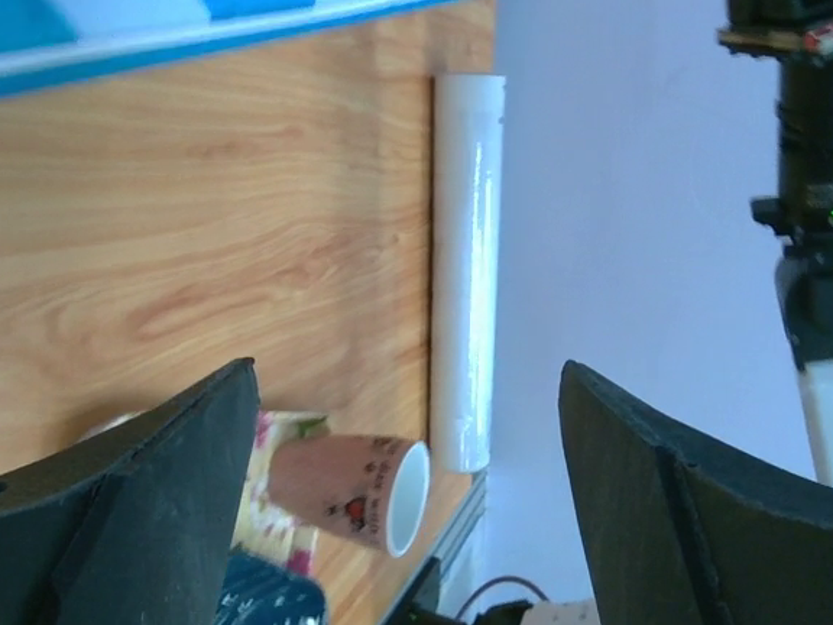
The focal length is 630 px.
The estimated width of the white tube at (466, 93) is 63 millimetres.
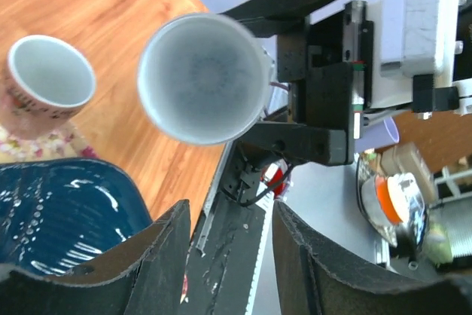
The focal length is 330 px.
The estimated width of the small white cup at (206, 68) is 65 millimetres.
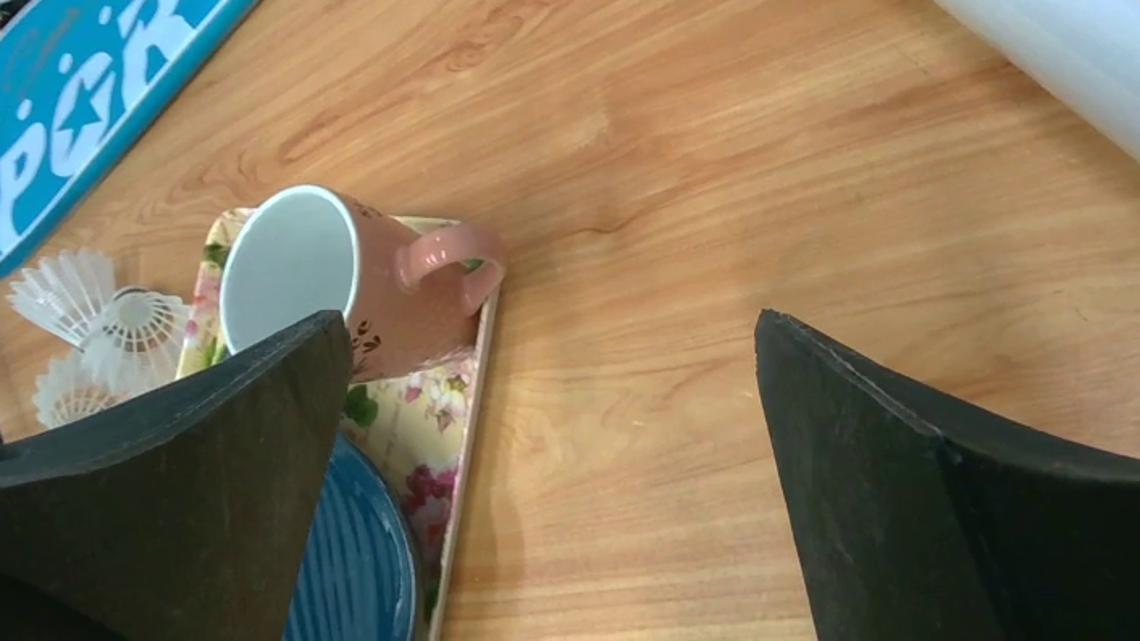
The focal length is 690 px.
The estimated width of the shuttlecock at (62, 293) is 47 millimetres.
